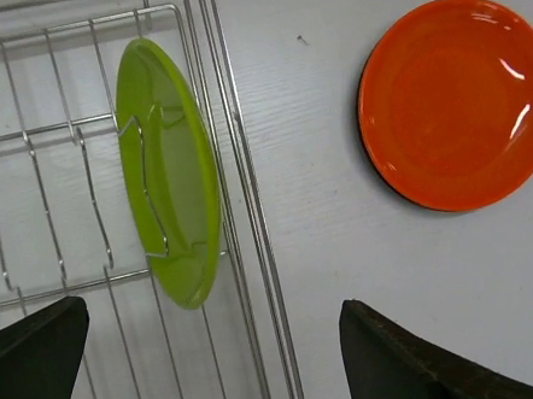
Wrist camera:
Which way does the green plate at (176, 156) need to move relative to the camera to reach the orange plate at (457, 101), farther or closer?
farther
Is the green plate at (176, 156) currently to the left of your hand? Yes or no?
Yes
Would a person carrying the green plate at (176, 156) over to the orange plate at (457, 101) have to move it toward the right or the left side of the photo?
right
